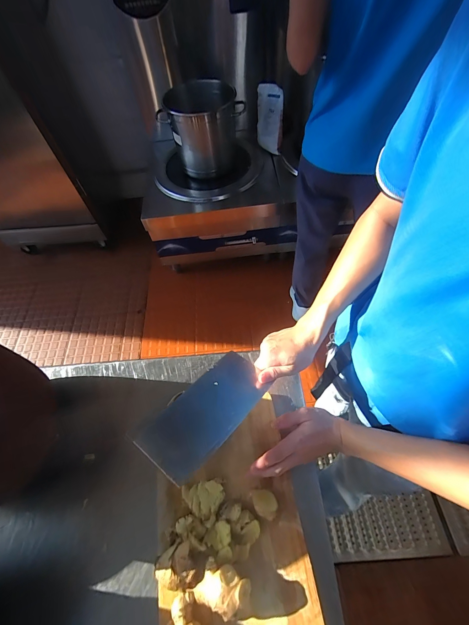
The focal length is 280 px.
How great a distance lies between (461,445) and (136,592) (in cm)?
47.0

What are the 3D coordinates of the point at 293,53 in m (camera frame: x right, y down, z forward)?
(0.121, -0.531, 0.567)

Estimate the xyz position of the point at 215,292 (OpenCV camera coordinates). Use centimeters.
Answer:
(-10.9, -11.9, 161.2)

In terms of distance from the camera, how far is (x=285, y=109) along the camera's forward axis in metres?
1.254

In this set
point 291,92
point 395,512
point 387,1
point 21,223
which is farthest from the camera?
point 21,223

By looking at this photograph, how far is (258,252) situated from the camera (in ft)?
4.904

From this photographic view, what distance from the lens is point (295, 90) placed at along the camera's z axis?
122.0 cm

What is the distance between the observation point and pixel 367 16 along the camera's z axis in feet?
1.667

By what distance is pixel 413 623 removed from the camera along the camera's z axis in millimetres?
974

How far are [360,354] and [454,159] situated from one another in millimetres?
287

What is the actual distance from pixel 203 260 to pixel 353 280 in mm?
1185

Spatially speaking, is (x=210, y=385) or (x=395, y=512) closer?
(x=210, y=385)

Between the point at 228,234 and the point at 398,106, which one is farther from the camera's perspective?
the point at 228,234

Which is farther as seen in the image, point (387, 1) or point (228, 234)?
point (228, 234)

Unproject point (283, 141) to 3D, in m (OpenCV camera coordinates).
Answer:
(0.243, -0.847, 1.367)

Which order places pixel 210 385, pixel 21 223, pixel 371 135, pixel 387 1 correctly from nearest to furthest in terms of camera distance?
pixel 210 385 < pixel 387 1 < pixel 371 135 < pixel 21 223

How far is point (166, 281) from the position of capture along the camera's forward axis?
1579 mm

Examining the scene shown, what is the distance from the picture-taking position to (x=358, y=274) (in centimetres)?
41.7

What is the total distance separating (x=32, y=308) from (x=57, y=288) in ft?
0.572

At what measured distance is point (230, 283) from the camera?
1.608m

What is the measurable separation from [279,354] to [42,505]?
462 millimetres

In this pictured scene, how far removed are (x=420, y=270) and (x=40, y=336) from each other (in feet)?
5.827

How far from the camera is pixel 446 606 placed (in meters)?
0.985
